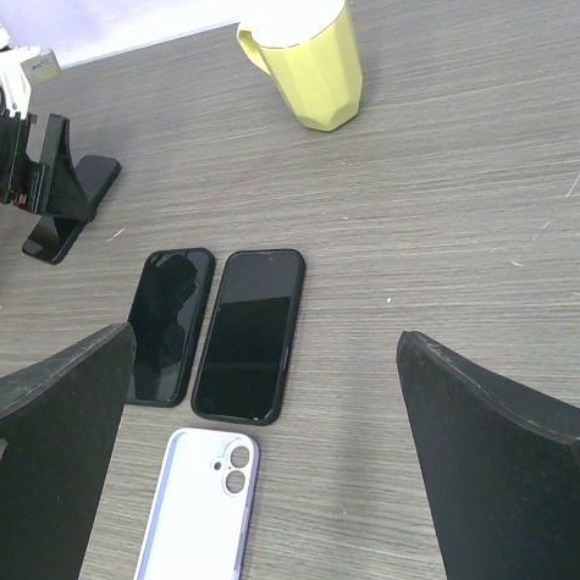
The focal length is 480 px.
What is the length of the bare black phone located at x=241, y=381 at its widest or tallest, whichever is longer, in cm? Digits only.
14.9
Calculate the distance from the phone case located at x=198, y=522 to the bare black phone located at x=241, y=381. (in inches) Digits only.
4.1
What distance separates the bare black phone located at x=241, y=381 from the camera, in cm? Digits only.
37.5
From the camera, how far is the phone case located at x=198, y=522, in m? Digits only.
0.346
